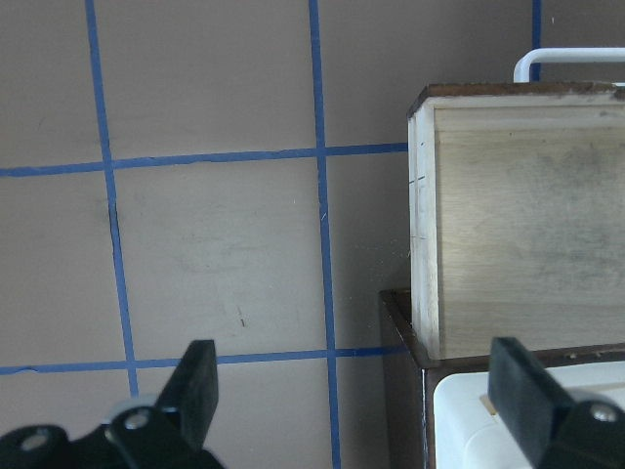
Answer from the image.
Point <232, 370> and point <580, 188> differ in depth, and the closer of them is point <580, 188>.
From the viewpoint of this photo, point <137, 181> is 51 centimetres away.
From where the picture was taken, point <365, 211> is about 52 centimetres away.
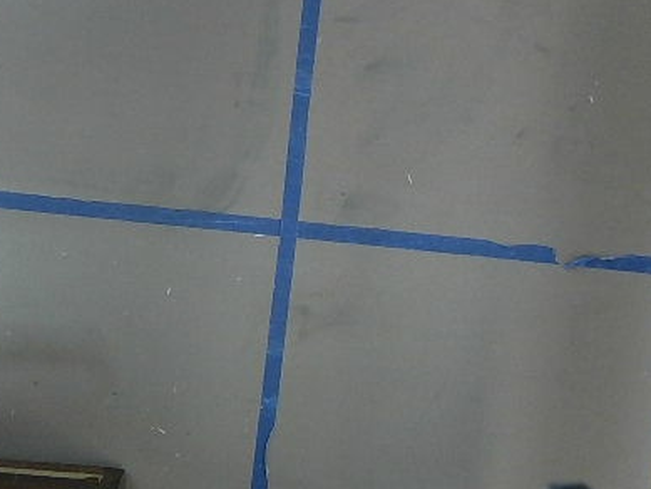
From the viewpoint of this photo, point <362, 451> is 47 centimetres away.
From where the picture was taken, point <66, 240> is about 44 centimetres away.
